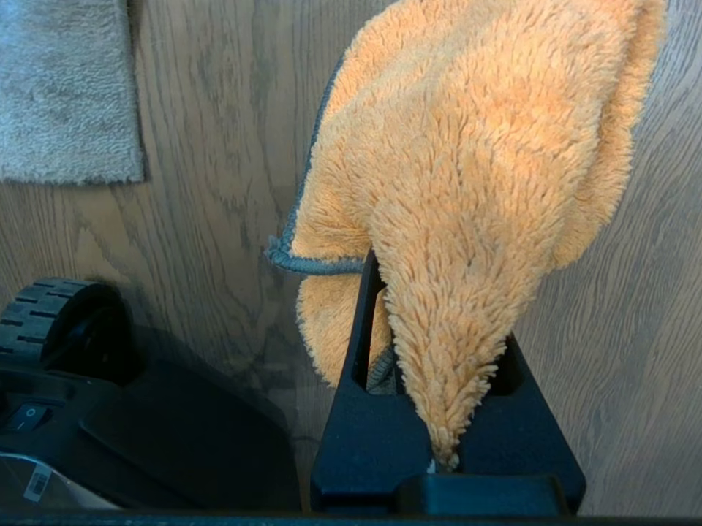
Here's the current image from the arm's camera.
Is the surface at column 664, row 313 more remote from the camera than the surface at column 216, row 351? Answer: No
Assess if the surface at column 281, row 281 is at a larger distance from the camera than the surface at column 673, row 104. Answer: Yes
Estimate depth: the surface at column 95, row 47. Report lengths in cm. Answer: About 43.2cm
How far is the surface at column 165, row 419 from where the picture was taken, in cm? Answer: About 43.1cm
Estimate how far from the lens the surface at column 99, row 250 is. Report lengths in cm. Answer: About 52.8cm
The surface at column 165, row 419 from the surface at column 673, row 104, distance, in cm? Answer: About 52.6cm
